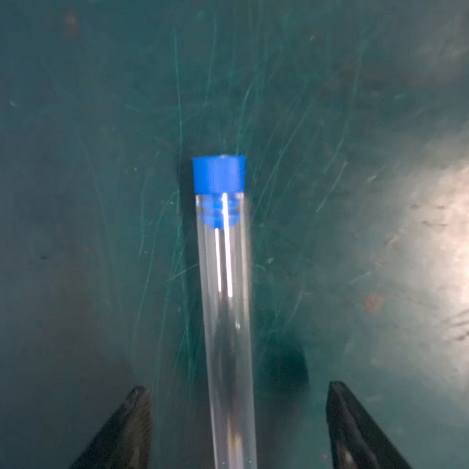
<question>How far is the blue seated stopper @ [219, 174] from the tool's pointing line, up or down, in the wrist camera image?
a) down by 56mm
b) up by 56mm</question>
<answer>b</answer>
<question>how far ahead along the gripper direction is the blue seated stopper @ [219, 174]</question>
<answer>27mm</answer>
